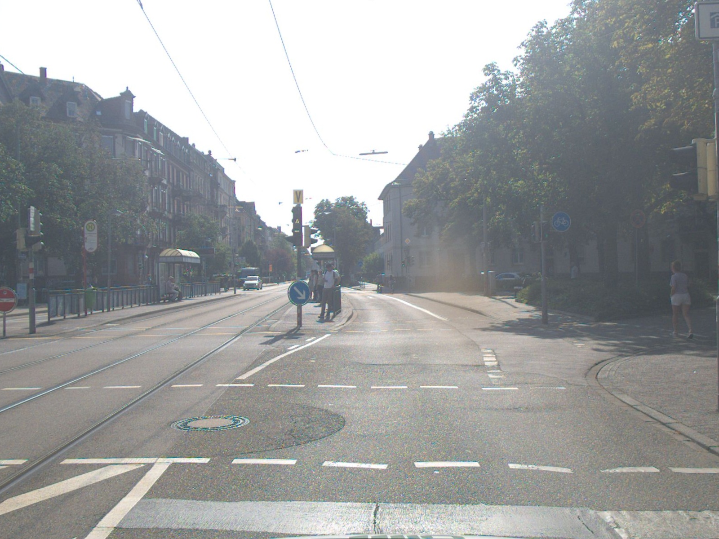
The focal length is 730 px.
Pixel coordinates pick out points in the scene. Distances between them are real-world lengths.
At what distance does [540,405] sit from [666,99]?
41.2 feet

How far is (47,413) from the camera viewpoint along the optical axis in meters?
8.11

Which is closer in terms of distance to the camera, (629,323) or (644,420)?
(644,420)

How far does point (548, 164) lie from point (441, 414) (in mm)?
20119

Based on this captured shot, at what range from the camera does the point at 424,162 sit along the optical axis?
255ft

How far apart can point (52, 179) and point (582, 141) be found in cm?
3288

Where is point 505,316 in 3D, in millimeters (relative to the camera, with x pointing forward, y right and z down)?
(25793, 5205, 1615)

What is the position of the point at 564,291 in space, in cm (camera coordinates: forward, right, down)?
(3056, 866, 89)

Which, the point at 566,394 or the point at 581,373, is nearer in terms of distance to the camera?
the point at 566,394

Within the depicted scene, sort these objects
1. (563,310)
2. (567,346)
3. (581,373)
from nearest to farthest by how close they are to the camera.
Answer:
1. (581,373)
2. (567,346)
3. (563,310)

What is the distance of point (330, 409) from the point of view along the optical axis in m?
8.11

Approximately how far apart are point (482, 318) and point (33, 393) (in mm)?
17694

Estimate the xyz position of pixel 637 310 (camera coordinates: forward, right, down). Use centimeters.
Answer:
(2430, 935, 130)

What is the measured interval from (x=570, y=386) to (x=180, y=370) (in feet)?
19.9

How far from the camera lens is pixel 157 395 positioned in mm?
9254

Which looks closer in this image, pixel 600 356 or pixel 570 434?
pixel 570 434

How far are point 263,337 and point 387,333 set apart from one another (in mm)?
3282

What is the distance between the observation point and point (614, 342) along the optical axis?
15.6 m

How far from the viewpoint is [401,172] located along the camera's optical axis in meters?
77.3

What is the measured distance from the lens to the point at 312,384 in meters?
9.96

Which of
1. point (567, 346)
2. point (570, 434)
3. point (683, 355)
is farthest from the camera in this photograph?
point (567, 346)

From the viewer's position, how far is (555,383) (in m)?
10.1

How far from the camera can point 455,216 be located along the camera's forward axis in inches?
2253
